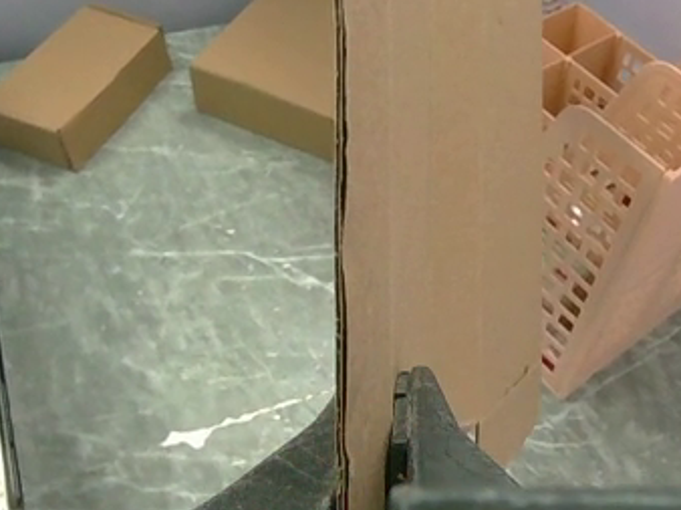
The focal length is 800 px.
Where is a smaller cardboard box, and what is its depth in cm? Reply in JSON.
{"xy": [87, 77], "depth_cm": 78.3}
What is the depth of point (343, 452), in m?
0.095
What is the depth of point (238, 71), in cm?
79.5
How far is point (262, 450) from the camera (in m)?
0.623
